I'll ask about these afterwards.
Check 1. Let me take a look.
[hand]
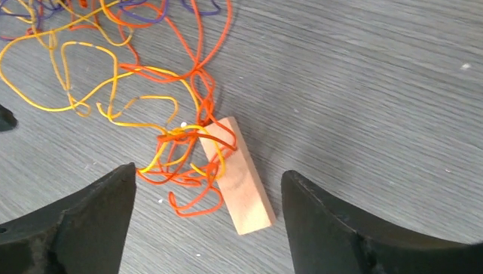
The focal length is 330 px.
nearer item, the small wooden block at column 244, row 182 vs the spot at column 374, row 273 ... spot at column 374, row 273
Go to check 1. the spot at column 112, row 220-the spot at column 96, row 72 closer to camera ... spot at column 112, row 220
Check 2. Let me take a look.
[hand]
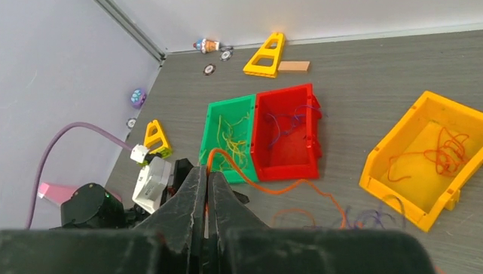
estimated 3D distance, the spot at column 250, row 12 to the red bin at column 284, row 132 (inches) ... 12.6
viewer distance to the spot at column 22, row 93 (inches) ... 30.5
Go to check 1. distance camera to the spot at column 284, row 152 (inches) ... 8.5
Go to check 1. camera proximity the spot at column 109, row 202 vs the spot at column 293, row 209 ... spot at column 109, row 202
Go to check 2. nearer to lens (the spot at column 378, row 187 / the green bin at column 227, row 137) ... spot at column 378, row 187
